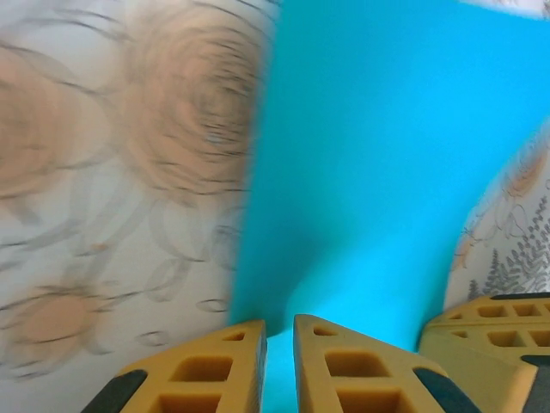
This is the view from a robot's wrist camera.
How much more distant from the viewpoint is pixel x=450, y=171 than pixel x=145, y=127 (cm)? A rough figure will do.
~5 centimetres.
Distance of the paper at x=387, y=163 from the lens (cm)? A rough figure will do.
~10 centimetres.
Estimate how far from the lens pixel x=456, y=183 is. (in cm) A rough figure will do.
~12 centimetres.
